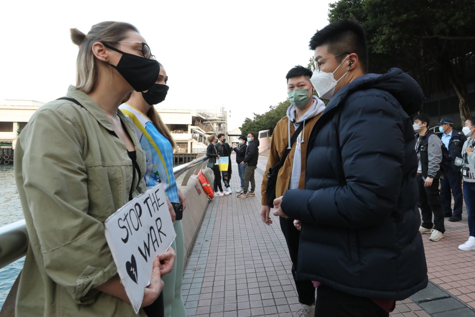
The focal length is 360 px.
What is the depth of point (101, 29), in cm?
94.3
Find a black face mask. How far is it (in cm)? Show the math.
Position in the image: (137, 70)
Edge pixels: (102, 43), (155, 81)
Span in the image = sqrt((155 - 102)**2 + (81 - 43)**2) = 65 px
Physical span ~ 17.7 cm
Distance from the camera = focal length * physical span / span in the image = 360 * 17.7 / 65 = 98.0 cm
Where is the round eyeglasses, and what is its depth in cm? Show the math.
Position in the image: (142, 50)
Edge pixels: (103, 43), (154, 56)
Span in the image = sqrt((154 - 103)**2 + (56 - 43)**2) = 53 px
Physical span ~ 15.0 cm
Distance from the camera = focal length * physical span / span in the image = 360 * 15.0 / 53 = 101.9 cm
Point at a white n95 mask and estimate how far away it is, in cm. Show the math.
Position in the image: (326, 82)
Edge pixels: (316, 93), (349, 55)
Span in the image = sqrt((349 - 316)**2 + (93 - 55)**2) = 50 px
Physical span ~ 16.1 cm
Distance from the camera = focal length * physical span / span in the image = 360 * 16.1 / 50 = 115.9 cm
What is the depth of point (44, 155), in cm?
70.5
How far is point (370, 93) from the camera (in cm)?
90.4
